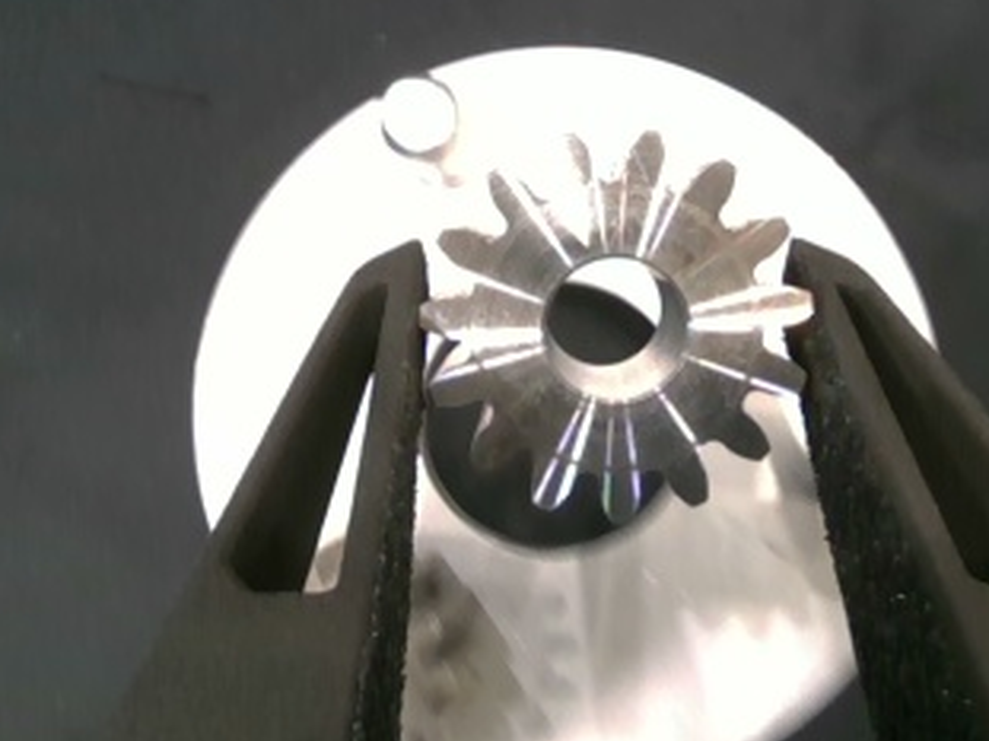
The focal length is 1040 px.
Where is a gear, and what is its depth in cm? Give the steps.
Position in the image: (608, 421)
Edge pixels: (451, 340), (809, 312)
Apparent size = √((809 - 451)² + (340 - 312)²) = 359 px
Actual size ≈ 3.8 cm
Distance = focal length × actual size / apparent size = 1040 × 3.8 / 359 = 11.0 cm
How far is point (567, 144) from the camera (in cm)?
11.2
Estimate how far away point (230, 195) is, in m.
0.211
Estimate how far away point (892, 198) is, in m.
0.194
